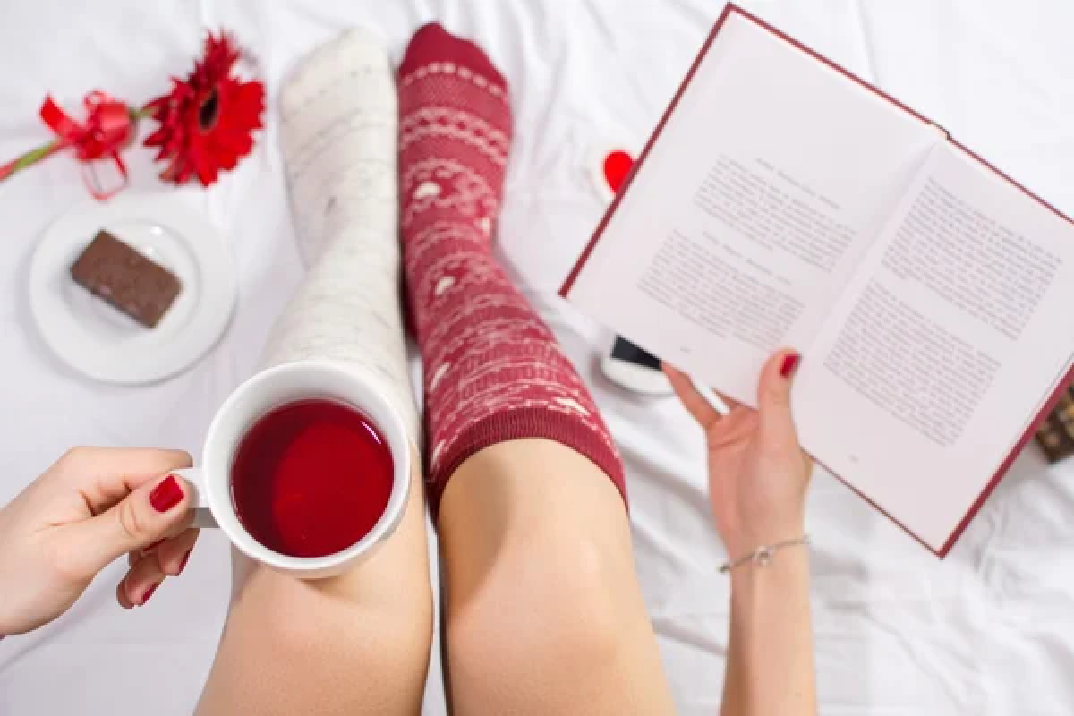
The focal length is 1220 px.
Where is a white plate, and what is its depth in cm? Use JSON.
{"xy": [113, 328], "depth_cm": 93.0}
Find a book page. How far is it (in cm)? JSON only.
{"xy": [750, 210], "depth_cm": 80.1}
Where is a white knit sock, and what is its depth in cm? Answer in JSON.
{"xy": [346, 217], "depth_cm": 97.8}
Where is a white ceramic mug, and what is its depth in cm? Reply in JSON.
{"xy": [262, 405], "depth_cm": 64.7}
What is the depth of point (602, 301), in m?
0.854
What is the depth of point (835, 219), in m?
0.792
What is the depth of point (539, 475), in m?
0.775
